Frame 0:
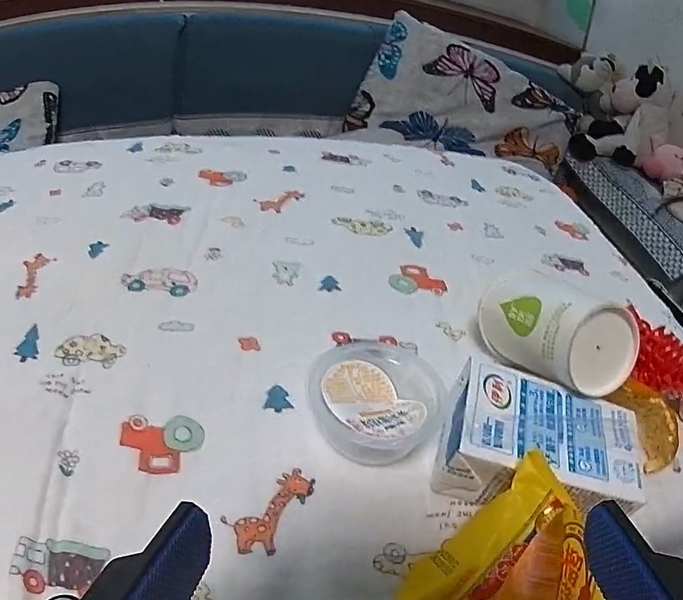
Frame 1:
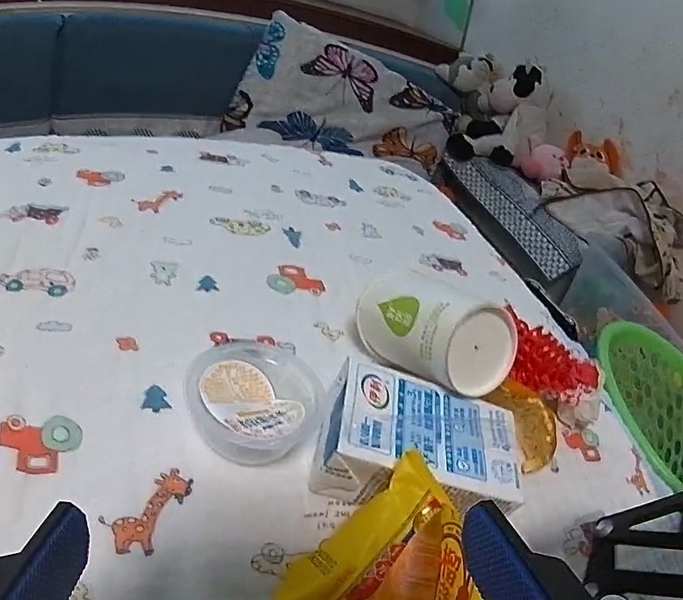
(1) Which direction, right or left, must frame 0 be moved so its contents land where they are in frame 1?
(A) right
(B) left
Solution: (B) left
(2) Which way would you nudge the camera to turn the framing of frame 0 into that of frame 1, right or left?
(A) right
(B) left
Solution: (A) right
